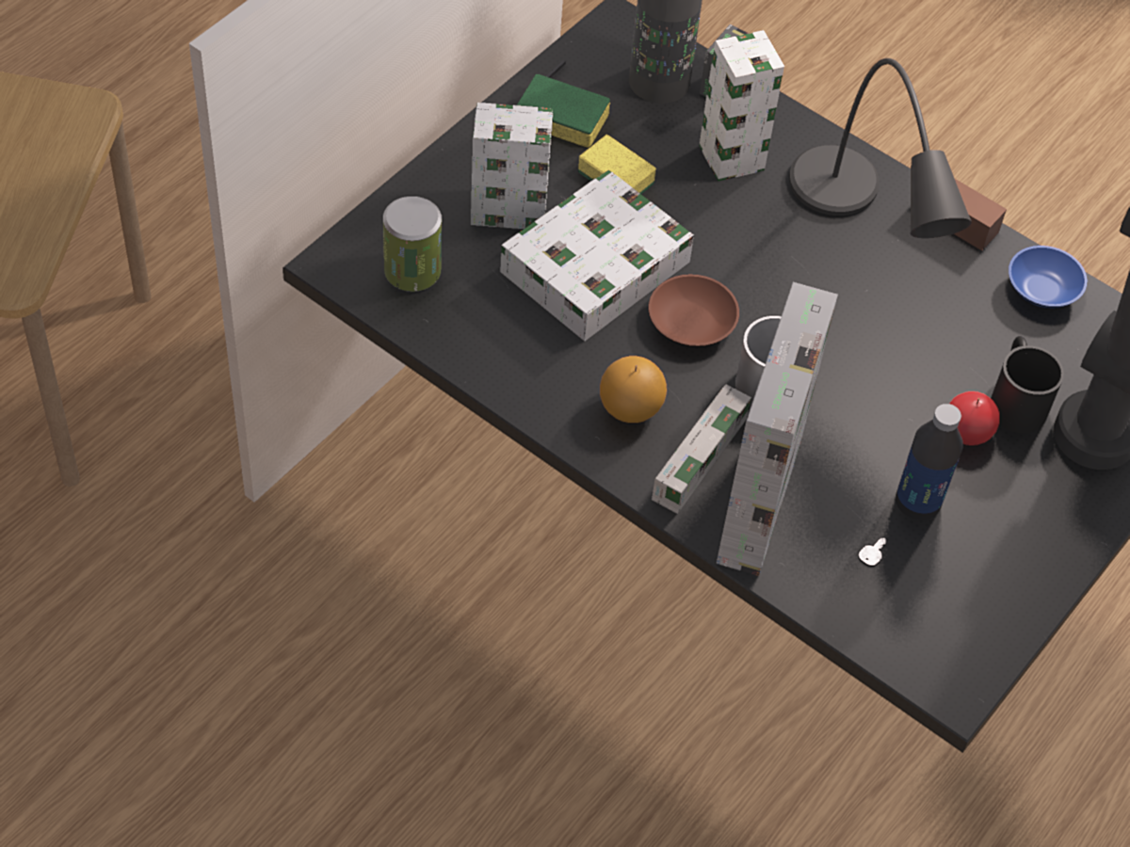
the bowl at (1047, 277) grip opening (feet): 0.3
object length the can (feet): 0.4
